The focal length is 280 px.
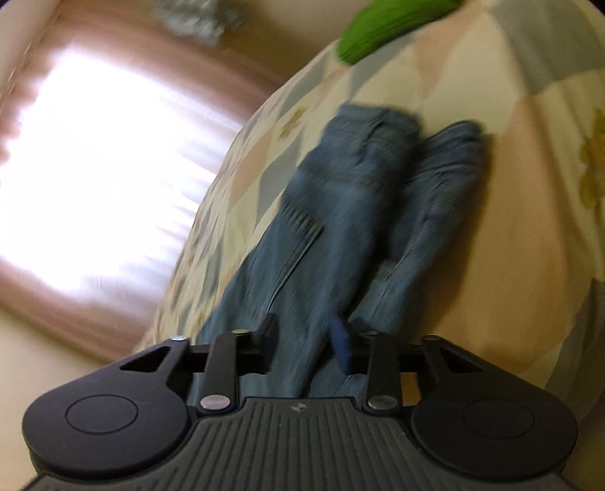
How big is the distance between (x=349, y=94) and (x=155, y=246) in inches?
71.76

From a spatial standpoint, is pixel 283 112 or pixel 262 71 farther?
pixel 262 71

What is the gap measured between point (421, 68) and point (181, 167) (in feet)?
5.942

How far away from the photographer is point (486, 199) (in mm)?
139

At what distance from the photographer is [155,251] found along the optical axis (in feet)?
5.946

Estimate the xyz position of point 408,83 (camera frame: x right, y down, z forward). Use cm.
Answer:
(11.8, -19.3, 25.6)

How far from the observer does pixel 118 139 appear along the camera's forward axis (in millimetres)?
1499

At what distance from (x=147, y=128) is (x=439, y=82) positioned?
192.9 centimetres

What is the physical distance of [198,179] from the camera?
179.7cm

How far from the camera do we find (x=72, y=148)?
136.6cm

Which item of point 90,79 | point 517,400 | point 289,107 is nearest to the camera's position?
point 517,400

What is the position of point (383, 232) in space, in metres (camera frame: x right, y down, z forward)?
(0.049, -0.015, 0.165)

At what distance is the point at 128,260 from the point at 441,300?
6.811 ft

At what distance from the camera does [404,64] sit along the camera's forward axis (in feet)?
0.907

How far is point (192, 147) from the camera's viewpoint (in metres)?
1.720

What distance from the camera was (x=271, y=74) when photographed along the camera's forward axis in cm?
171.3

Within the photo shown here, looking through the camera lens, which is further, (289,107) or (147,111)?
(147,111)

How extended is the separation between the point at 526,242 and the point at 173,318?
3.241 feet

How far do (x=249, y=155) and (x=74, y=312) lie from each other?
6.751ft

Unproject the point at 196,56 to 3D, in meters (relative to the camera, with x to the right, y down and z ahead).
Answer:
(-0.730, -1.376, 1.482)

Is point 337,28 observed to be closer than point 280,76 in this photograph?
Yes

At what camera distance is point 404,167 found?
0.168m

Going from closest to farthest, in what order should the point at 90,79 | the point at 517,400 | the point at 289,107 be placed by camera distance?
the point at 517,400
the point at 289,107
the point at 90,79
